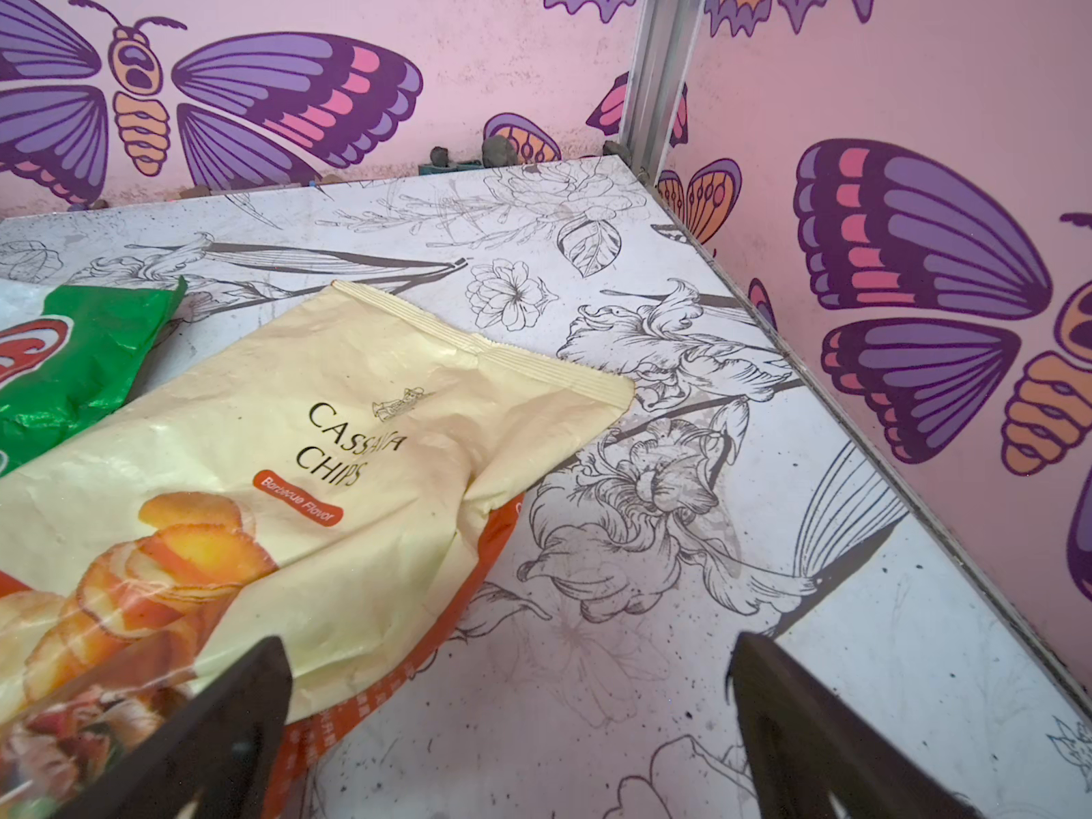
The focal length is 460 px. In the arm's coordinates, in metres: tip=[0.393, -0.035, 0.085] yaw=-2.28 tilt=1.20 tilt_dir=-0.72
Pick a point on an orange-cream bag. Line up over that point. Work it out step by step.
Orange-cream bag: pixel (282, 499)
Spot straight below the gripper: (508, 733)
Gap right in the picture ≈ -0.091 m
Gap up in the picture ≈ 0.067 m
Picture right, in the arm's axes = (cos(yaw), sin(yaw)) = (cos(-2.28), sin(-2.28)) = (-0.651, -0.759)
Picture up, in the arm's axes = (-sin(yaw), cos(yaw)) = (0.759, -0.651)
Move = gap right × picture right + gap up × picture up = -0.091 × (-0.651, -0.759) + 0.067 × (0.759, -0.651) = (0.110, 0.025) m
Target = tip + move = (0.393, -0.035) + (0.110, 0.025) = (0.503, -0.010) m
Distance to move = √(0.110² + 0.025²) = 0.113 m
Lined up to begin with (within 0.02 m)? 0.113 ≥ 0.02, so no
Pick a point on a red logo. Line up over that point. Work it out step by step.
Red logo: pixel (18, 348)
Spot straight below the gripper: (508, 733)
Gap right in the picture ≈ -0.256 m
Gap up in the picture ≈ 0.148 m
Picture right, in the arm's axes = (cos(yaw), sin(yaw)) = (cos(-2.28), sin(-2.28)) = (-0.651, -0.759)
Picture up, in the arm's axes = (-sin(yaw), cos(yaw)) = (0.759, -0.651)
Move = gap right × picture right + gap up × picture up = -0.256 × (-0.651, -0.759) + 0.148 × (0.759, -0.651) = (0.279, 0.098) m
Target = tip + move = (0.393, -0.035) + (0.279, 0.098) = (0.672, 0.063) m
Distance to move = √(0.279² + 0.098²) = 0.296 m
Lined up to begin with (within 0.02 m)? 0.296 ≥ 0.02, so no
